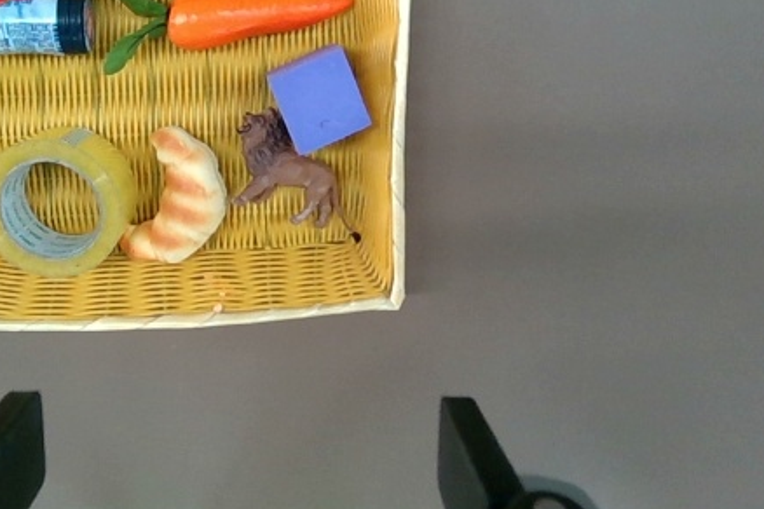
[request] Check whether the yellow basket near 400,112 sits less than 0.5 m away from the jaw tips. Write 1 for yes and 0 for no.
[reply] 1
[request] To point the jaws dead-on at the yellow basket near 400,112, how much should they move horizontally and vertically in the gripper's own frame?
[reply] 0.094 m right; 0.060 m up
